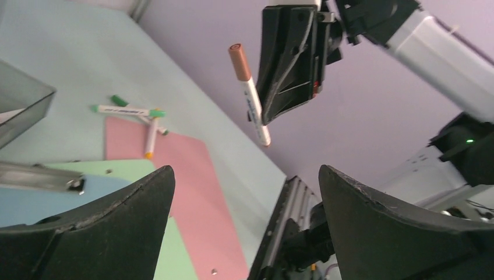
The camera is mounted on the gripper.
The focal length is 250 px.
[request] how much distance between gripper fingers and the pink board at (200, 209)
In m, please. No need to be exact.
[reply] 0.32
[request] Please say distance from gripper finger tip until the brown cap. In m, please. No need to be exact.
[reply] 0.10
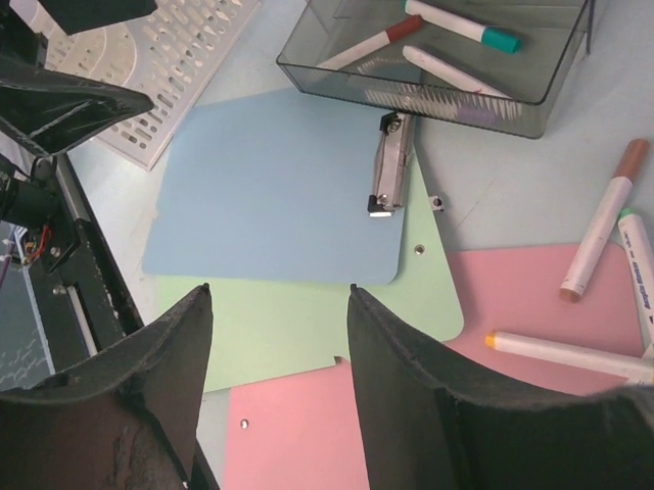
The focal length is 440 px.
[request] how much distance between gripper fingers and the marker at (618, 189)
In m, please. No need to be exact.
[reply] 0.27
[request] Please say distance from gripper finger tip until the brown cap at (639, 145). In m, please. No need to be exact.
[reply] 0.30
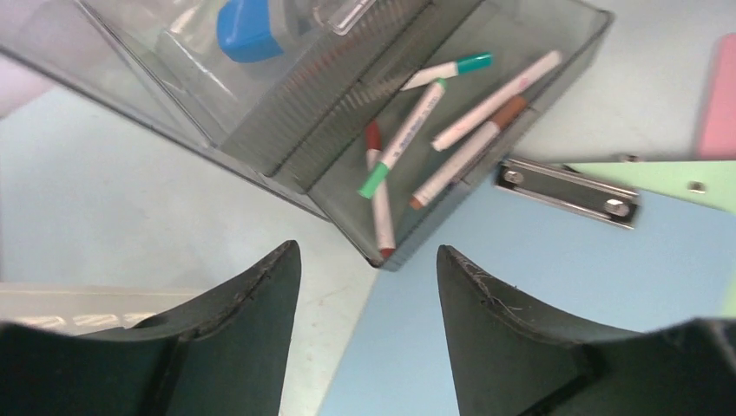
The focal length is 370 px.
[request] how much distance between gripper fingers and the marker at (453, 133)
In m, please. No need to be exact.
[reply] 0.19
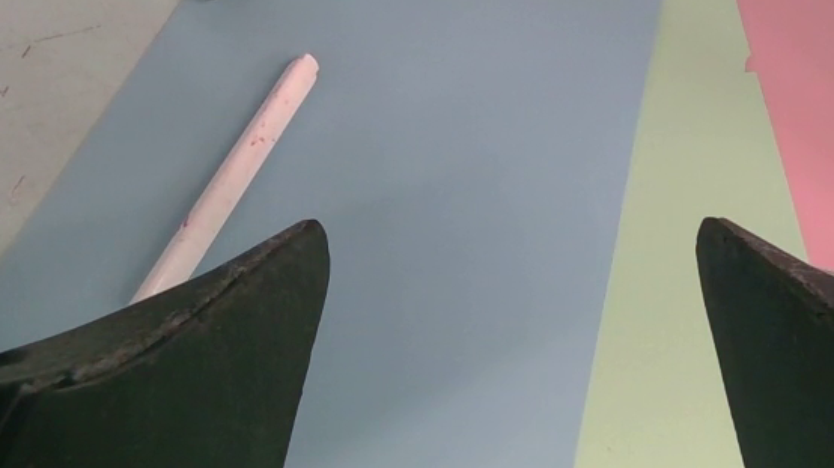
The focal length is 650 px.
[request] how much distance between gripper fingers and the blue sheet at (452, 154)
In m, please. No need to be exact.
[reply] 0.14
